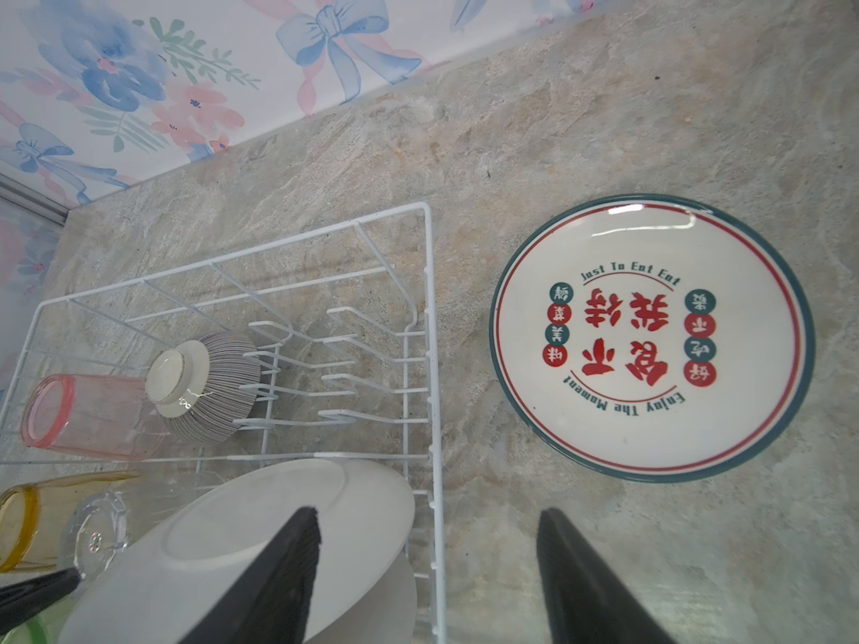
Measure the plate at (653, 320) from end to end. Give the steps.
Physical size ≈ 19.4 cm
Edges: (652, 195), (652, 481)
Size in the image = 481 - 195 = 286 px
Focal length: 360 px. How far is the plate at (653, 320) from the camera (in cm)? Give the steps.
Distance from the camera = focal length × physical size / size in the image = 360 × 19.4 / 286 = 24.4 cm
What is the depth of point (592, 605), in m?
0.062
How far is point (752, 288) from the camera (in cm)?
24.1
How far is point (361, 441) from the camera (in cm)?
33.6
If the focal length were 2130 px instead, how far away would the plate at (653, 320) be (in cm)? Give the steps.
Distance from the camera = focal length × physical size / size in the image = 2130 × 19.4 / 286 = 144.5 cm
